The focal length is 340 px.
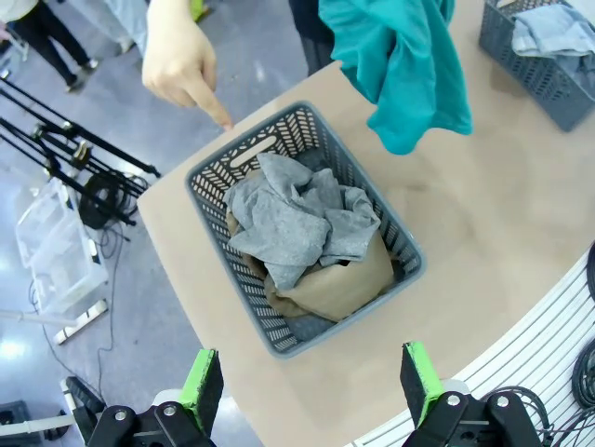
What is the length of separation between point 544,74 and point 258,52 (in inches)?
65.44

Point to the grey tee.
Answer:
(289, 219)

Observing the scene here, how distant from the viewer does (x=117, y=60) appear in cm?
208.8

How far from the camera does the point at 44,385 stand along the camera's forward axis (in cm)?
154.5

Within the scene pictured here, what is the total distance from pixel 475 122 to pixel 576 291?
1.184 ft

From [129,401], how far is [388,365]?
59.84 inches

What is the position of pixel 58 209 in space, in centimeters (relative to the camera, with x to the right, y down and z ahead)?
(-153.3, -11.0, 178.6)

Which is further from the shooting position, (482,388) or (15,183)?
(15,183)

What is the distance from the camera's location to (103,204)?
1.441 m

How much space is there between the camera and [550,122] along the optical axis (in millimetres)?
507

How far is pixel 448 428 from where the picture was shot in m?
0.073

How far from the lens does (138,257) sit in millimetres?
1601

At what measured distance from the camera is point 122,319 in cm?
153.0

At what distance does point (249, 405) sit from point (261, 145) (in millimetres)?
419

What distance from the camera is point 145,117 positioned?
6.030 feet

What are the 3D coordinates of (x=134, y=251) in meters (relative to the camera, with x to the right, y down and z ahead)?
(-0.846, 0.133, 1.615)

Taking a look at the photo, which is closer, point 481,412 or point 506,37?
point 481,412

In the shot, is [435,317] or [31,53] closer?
[435,317]
